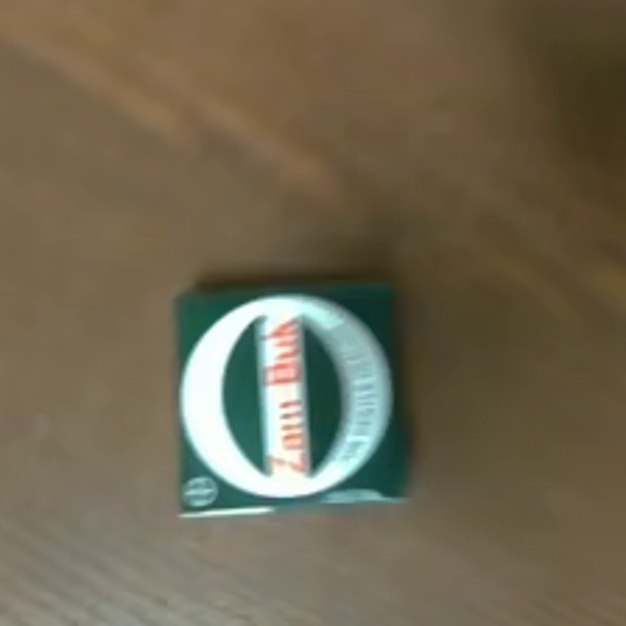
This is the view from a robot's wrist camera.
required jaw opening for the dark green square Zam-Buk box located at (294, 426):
6 centimetres
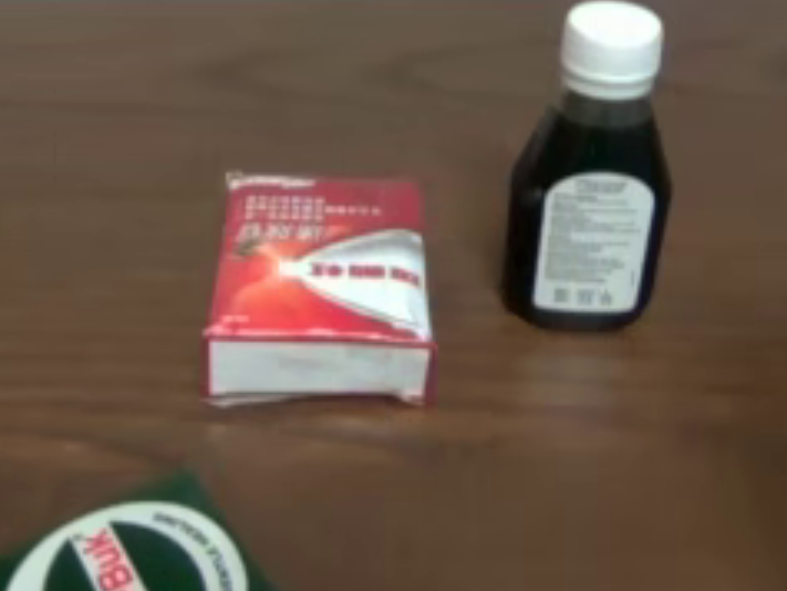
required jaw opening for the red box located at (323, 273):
7 centimetres
